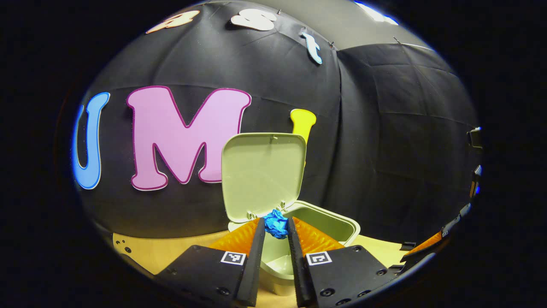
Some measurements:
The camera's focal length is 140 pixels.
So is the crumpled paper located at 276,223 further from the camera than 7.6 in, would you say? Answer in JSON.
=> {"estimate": false}
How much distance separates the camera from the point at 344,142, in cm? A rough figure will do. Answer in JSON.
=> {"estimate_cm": 78}
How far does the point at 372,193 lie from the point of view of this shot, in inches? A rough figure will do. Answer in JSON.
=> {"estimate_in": 26}
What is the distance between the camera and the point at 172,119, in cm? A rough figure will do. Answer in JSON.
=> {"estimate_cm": 24}
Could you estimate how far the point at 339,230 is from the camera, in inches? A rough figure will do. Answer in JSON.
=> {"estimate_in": 9}
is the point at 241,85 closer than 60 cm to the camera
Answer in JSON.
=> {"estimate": true}
